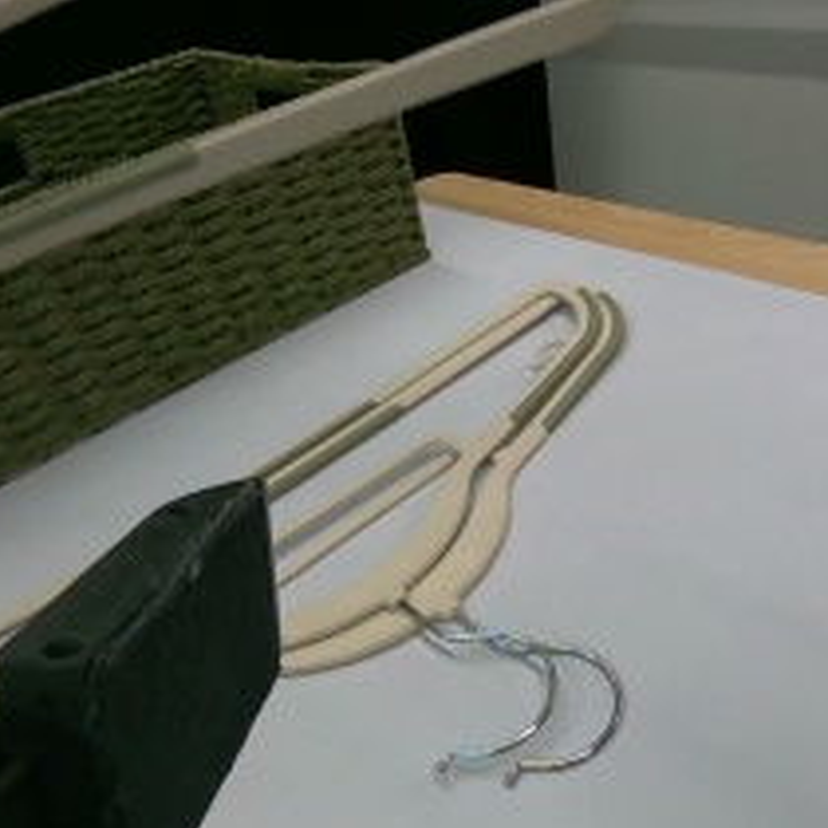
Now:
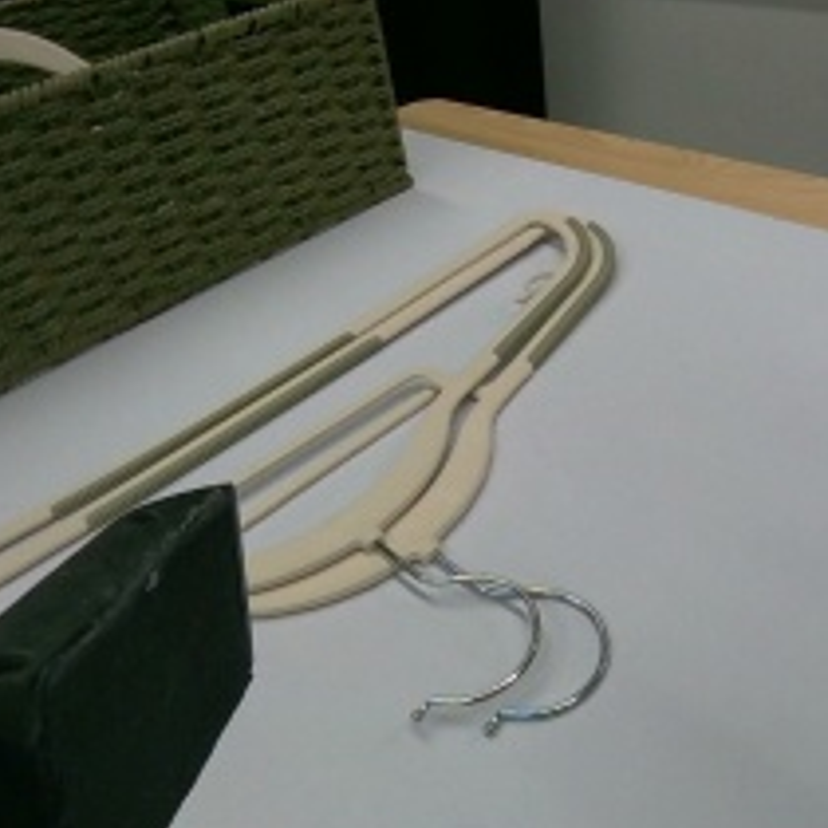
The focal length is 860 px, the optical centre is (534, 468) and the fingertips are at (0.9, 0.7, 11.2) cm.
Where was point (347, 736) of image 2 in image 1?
[374, 788]
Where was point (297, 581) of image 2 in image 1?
[323, 641]
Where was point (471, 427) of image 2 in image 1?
[489, 490]
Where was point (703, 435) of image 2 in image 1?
[710, 495]
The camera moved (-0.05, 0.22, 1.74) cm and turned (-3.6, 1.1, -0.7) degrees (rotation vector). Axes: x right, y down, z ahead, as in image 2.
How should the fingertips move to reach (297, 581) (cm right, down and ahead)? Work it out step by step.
Match in image 1: (323, 641)
Lens distortion: small
Corrected for the turn = (323, 641) rotated by (3.6, -1.1, 0.7) degrees = (306, 583)
Shift in x = 306 - 297 = 9 px, too small to triangulate
Depth by eye: about 29.5 cm
Right of the camera = (x - centre x) * depth / focal length = (297 - 534) * 29.5 / 860 = -8.1 cm
Down from the camera = (y - centre y) * depth / focal length = (581 - 468) * 29.5 / 860 = 3.9 cm
Offset = (right, down, depth) - fingertips = (-8.1, 3.9, 29.5) - (0.9, 0.7, 11.2) = (-9.0, 3.2, 18.3) cm
Is that point where the fingertips would close? no
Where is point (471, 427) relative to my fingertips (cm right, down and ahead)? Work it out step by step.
Match in image 1: (489, 490)
Lens distortion: small
Corrected for the turn = (489, 490) rotated by (3.6, -1.1, 0.7) degrees = (472, 435)
Shift in y = 435 - 427 = 8 px, too small to triangulate
Depth by eye: about 34.2 cm
Right of the camera = (x - centre x) * depth / focal length = (471 - 534) * 34.2 / 860 = -2.5 cm
Down from the camera = (y - centre y) * depth / focal length = (427 - 468) * 34.2 / 860 = -1.6 cm
Offset = (right, down, depth) - fingertips = (-2.5, -1.6, 34.2) - (0.9, 0.7, 11.2) = (-3.4, -2.3, 23.0) cm
Is that point where the fingertips would close? no
